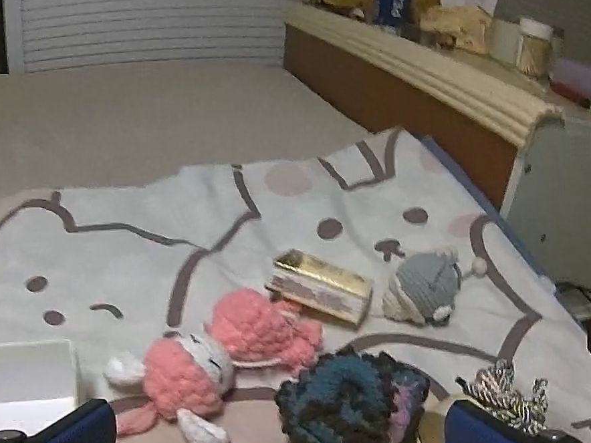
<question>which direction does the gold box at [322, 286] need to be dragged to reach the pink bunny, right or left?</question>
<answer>left</answer>
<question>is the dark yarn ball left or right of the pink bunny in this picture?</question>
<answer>right</answer>
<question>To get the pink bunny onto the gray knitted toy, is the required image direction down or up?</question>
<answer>up</answer>
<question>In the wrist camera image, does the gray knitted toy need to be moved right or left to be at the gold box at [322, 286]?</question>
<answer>left</answer>
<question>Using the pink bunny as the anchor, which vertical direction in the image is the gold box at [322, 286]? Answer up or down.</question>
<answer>up</answer>
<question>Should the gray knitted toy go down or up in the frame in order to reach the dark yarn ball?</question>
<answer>down</answer>
